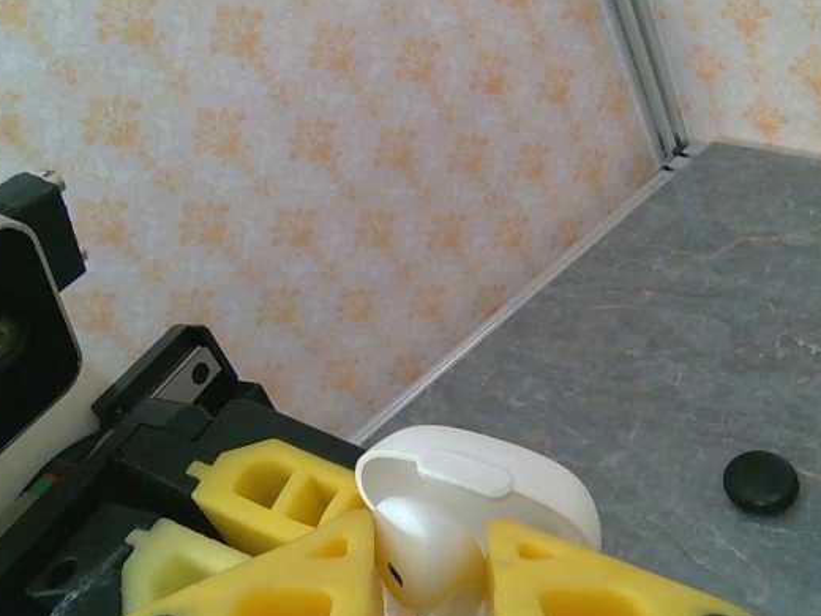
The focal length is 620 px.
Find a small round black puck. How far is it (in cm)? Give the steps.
Pixel: (758, 479)
Opposite edges: (761, 450), (761, 514)
Size in pixels = 514 - 450 = 64 px
Actual size ≈ 4.6 cm
Depth = focal length × actual size / size in pixels = 620 × 4.6 / 64 = 44.6 cm
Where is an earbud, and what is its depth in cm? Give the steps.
Pixel: (428, 558)
Opposite edges: (392, 594), (476, 541)
Size in pixels = √((476 - 392)² + (594 - 541)²) = 99 px
Actual size ≈ 1.4 cm
Depth = focal length × actual size / size in pixels = 620 × 1.4 / 99 = 8.8 cm
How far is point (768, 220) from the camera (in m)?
0.638
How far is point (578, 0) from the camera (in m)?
0.721
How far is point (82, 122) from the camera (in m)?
0.552
